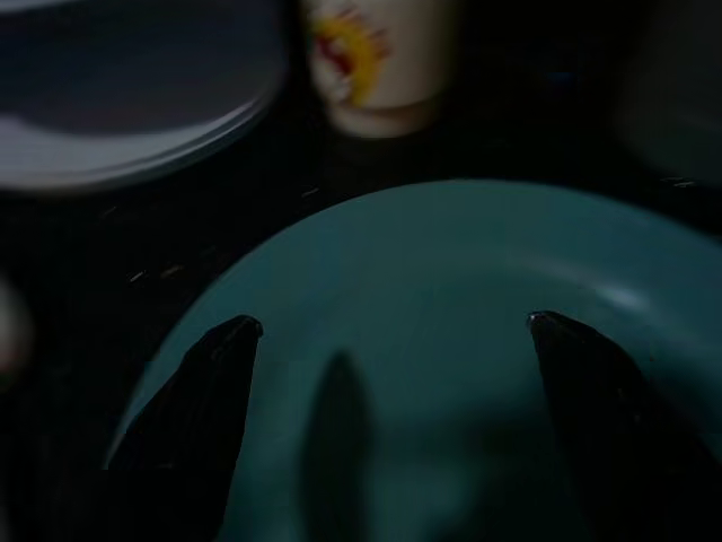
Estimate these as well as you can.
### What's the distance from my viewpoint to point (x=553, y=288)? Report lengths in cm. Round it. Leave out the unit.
18

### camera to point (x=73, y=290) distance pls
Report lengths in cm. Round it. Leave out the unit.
21

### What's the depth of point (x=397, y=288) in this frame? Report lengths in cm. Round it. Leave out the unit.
18

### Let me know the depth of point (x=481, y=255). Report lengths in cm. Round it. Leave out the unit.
18

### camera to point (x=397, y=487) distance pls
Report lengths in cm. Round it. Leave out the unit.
13

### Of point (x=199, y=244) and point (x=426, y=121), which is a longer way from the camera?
point (x=426, y=121)

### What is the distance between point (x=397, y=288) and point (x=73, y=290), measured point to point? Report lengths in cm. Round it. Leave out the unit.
15

